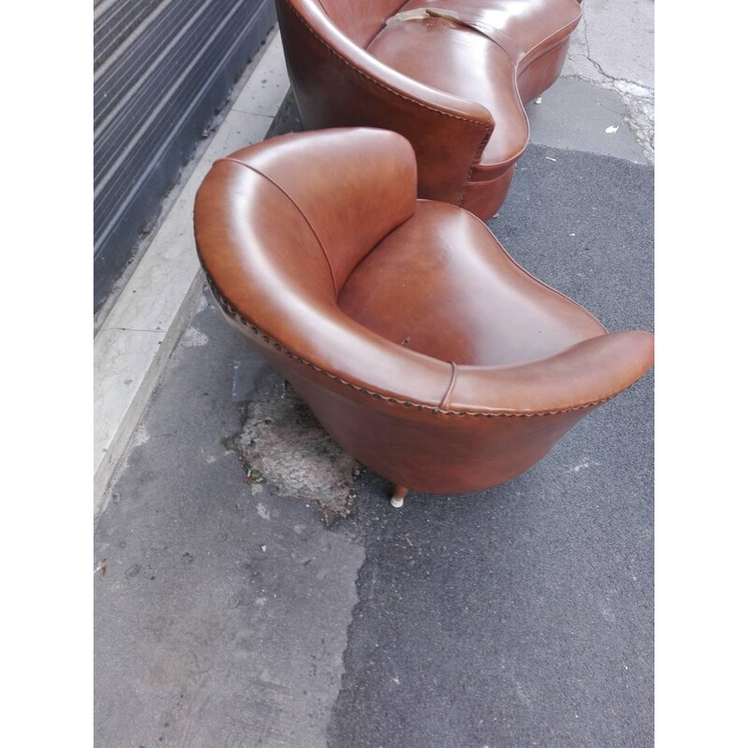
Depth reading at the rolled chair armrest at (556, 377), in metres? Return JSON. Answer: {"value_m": 1.21}
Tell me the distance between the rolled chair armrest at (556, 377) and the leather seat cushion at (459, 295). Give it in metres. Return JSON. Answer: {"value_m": 0.44}
